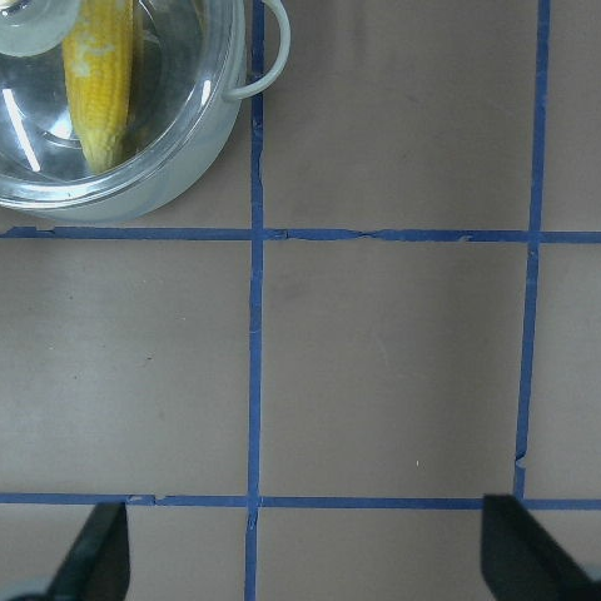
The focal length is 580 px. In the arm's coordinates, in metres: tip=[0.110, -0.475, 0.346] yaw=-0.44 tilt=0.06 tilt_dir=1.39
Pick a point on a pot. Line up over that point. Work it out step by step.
Pot: at (192, 150)
Going straight down, the gripper lands at: (279, 352)
Gap right in the image ≈ -0.059 m
Gap up in the image ≈ 0.152 m
Image right, in the arm's axes = (cos(yaw), sin(yaw)) = (cos(-0.44), sin(-0.44)) = (0.905, -0.426)
Image up, in the arm's axes = (-sin(yaw), cos(yaw)) = (0.426, 0.905)
Move = gap right × image right + gap up × image up = -0.059 × (0.905, -0.426) + 0.152 × (0.426, 0.905) = (0.011, 0.163) m
New position = tip + move = (0.110, -0.475) + (0.011, 0.163) = (0.121, -0.312) m
Length of the move = √(0.011² + 0.163²) = 0.163 m
Lined up already (within 0.02 m)? 0.163 ≥ 0.02, so no
